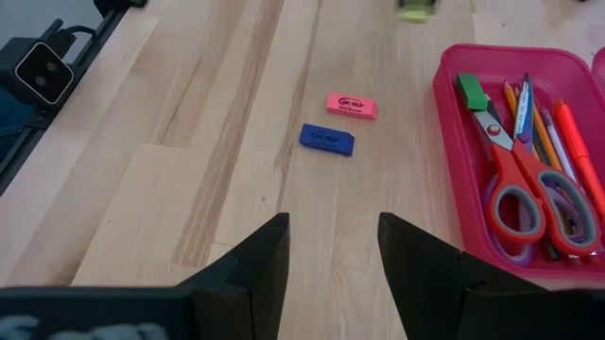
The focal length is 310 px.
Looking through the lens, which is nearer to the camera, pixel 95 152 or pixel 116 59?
pixel 95 152

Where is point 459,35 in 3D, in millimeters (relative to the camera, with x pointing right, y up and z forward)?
(185, 163, 362)

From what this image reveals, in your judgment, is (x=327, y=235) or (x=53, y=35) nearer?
(x=327, y=235)

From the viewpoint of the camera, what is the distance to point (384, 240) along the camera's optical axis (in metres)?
0.10

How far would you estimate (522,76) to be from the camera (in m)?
0.32

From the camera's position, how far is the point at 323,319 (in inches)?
8.53

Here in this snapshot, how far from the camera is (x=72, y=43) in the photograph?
0.31 metres

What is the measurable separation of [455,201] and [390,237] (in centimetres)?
19.9

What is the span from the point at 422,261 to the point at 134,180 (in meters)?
0.26

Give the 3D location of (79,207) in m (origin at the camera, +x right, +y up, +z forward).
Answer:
(-0.186, -0.029, 0.251)

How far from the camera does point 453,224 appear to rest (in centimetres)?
25.3

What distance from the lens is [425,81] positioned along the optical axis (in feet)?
1.07

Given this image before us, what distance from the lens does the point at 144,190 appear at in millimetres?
260

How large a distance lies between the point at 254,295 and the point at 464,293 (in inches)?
1.59

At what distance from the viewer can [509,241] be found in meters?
0.22

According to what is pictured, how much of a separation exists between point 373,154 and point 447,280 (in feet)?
0.74

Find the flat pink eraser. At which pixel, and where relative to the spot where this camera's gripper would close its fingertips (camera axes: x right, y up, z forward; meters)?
(352, 105), offset (0.036, 0.085, 0.192)

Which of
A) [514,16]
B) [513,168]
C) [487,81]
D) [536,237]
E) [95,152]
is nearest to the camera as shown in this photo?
[536,237]
